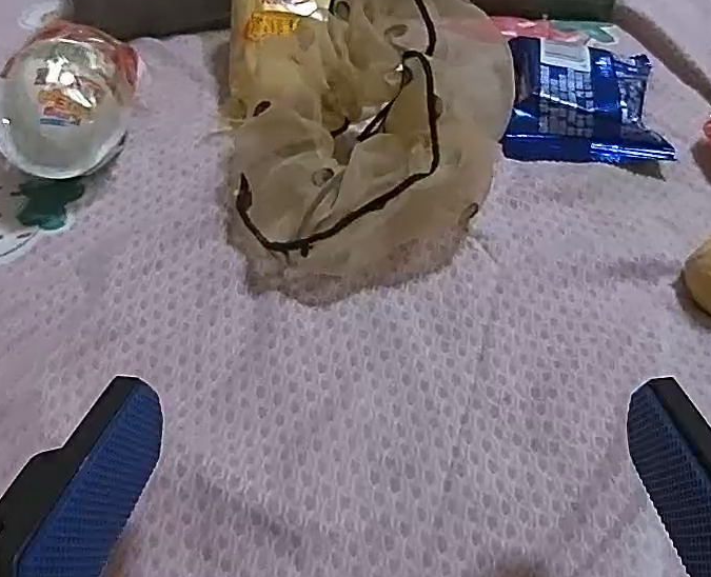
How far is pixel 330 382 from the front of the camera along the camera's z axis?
7.12 inches

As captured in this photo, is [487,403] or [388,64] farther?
[388,64]

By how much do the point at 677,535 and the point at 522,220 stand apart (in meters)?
0.143

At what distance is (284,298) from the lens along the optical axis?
19.9 centimetres

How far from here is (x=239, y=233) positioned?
21.6 cm

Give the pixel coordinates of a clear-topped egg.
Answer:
(62, 111)

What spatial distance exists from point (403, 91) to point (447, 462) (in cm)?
11.4

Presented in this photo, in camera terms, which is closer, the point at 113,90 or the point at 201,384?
the point at 201,384

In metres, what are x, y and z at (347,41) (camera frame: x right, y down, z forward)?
(-0.004, -0.084, 0.211)

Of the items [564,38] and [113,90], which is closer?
[113,90]

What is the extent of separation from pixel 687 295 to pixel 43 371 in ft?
0.679

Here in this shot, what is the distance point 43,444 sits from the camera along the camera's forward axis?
0.164m

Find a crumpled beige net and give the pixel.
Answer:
[368,127]

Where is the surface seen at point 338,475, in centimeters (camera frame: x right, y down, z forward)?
(-0.5, 4.8, 16.4)

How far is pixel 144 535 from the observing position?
15.2 cm

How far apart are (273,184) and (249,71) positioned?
0.214 ft

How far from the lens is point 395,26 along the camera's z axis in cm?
20.3

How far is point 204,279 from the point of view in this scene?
20.2cm

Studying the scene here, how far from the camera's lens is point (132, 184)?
228 mm
